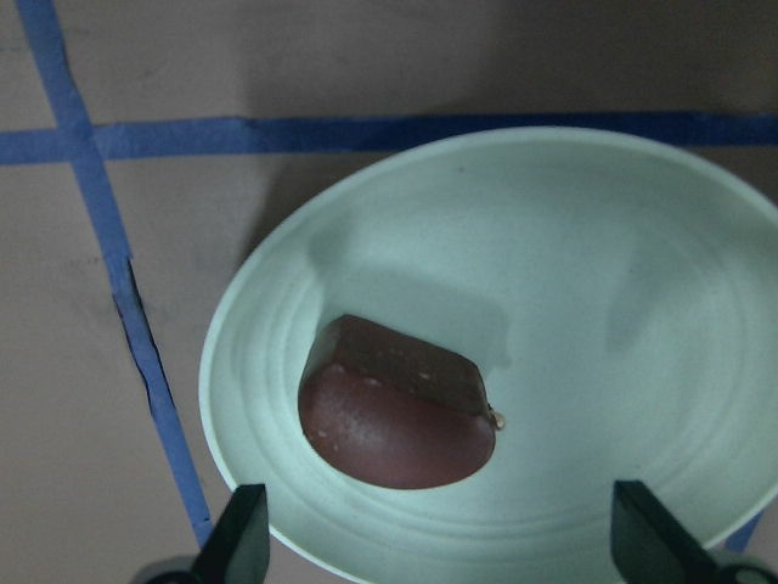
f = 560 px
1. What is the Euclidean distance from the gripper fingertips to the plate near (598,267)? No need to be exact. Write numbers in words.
Nine centimetres
